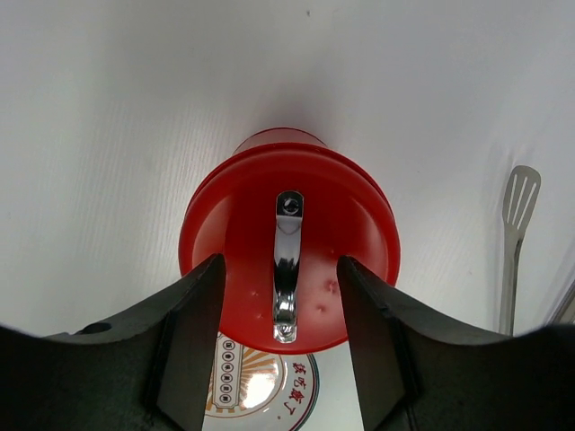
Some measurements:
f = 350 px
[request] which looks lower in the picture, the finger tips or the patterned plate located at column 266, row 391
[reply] the patterned plate located at column 266, row 391
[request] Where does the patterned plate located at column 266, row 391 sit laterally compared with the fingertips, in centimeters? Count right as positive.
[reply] -2.3
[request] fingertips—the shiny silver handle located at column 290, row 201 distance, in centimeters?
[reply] 2.7
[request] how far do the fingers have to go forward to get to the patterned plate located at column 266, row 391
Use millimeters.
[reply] 20
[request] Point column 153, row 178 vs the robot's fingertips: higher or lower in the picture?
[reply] higher
